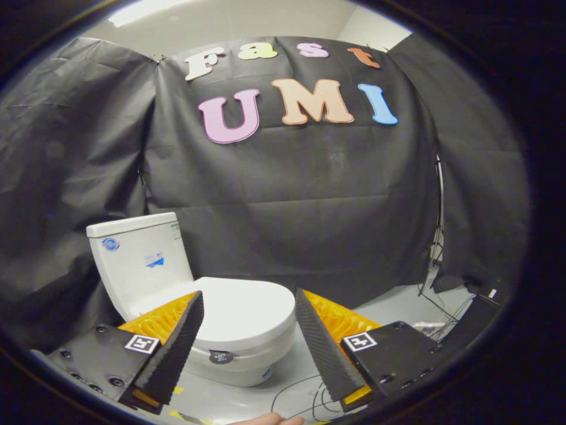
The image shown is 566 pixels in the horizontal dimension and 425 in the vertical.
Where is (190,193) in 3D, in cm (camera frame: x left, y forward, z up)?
(41.4, 79.5, 10.0)

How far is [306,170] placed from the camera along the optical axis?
2.528ft

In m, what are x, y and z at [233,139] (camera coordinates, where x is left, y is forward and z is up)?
(0.207, 0.772, 0.369)

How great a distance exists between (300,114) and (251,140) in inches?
10.11

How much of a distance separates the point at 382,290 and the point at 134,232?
1.093 metres

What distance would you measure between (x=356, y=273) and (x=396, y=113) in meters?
0.949

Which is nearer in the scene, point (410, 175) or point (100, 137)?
point (100, 137)

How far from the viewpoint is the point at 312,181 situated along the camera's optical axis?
0.771 metres

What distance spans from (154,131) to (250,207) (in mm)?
703

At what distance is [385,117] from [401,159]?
254 mm

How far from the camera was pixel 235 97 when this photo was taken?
0.731 m

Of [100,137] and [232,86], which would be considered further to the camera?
[232,86]

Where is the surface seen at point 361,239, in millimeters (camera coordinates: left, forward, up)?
(-342, 778, -127)

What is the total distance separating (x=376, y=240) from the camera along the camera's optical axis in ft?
2.562

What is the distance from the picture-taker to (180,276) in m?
0.571

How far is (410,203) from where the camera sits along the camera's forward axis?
0.772m

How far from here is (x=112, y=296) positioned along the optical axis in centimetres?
35.9

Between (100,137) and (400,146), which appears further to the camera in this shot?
(400,146)

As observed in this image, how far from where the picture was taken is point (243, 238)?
0.792 metres

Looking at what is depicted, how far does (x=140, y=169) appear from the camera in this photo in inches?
29.82

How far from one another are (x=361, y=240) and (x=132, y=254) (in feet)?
2.779
